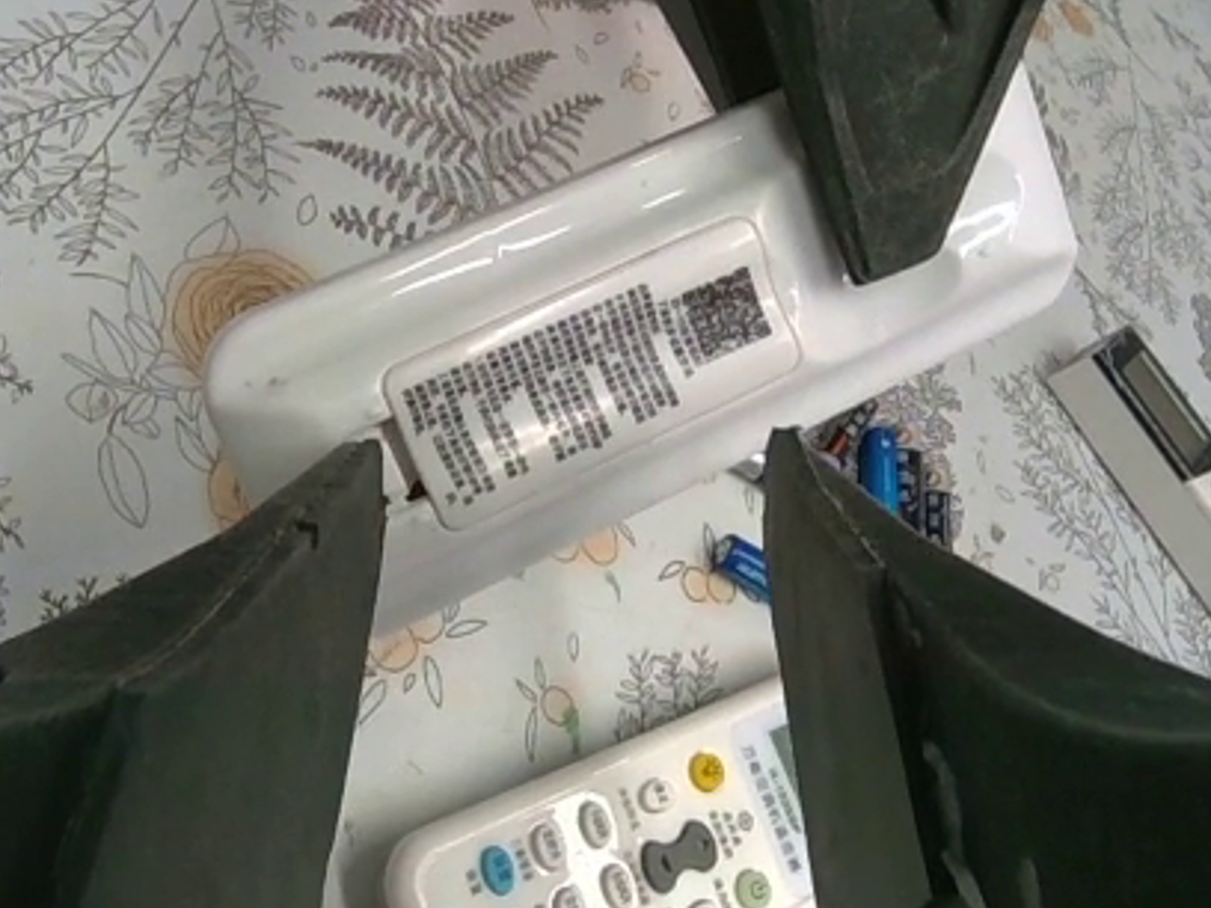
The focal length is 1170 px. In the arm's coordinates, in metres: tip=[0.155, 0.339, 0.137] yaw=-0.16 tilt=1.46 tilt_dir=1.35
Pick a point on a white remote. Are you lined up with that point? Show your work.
White remote: pixel (636, 870)
Where the gripper would land if lowered straight down: (538, 496)
Offset right in the image ≈ 0.066 m
Offset up in the image ≈ -0.031 m
Image right, in the arm's axes = (cos(yaw), sin(yaw)) = (cos(-0.16), sin(-0.16)) = (0.987, -0.159)
Image up, in the arm's axes = (-sin(yaw), cos(yaw)) = (0.159, 0.987)
Move = offset right × image right + offset up × image up = 0.066 × (0.987, -0.159) + (-0.031) × (0.159, 0.987) = (0.060, -0.041) m
New position = tip + move = (0.155, 0.339) + (0.060, -0.041) = (0.215, 0.298) m
Distance to move = √(0.060² + (-0.041)²) = 0.073 m
Lined up (within 0.02 m)? 0.073 ≥ 0.02, so no
